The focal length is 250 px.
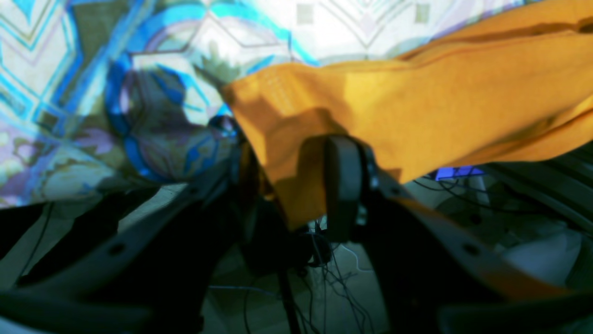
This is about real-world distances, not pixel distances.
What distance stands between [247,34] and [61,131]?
3.34 inches

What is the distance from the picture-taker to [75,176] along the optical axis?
0.364 ft

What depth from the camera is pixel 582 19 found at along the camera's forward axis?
122 millimetres

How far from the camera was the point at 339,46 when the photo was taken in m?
0.11

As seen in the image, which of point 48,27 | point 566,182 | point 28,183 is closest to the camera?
point 48,27

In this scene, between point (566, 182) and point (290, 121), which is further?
point (566, 182)

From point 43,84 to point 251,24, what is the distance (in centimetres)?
8.1

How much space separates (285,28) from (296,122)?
0.04 metres

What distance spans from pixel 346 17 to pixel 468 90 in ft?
0.24

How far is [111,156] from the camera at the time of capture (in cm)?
10.8

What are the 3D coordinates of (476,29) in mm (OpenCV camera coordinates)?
(83, -66, 118)

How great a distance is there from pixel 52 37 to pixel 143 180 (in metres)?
0.06

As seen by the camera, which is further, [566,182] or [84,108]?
[566,182]

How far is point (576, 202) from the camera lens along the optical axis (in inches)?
9.81

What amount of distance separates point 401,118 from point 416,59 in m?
0.03

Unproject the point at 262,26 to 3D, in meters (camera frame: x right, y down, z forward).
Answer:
(-0.015, -0.056, 0.099)

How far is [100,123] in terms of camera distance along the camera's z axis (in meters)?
0.10

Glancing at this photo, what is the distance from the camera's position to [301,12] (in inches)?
3.96

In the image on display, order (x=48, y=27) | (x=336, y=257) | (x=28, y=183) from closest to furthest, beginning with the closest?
1. (x=48, y=27)
2. (x=28, y=183)
3. (x=336, y=257)

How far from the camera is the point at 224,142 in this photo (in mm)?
113

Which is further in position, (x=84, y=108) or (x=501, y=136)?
(x=501, y=136)

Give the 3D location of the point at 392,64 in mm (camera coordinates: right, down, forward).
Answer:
(42, -48, 116)

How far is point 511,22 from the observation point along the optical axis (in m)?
0.12
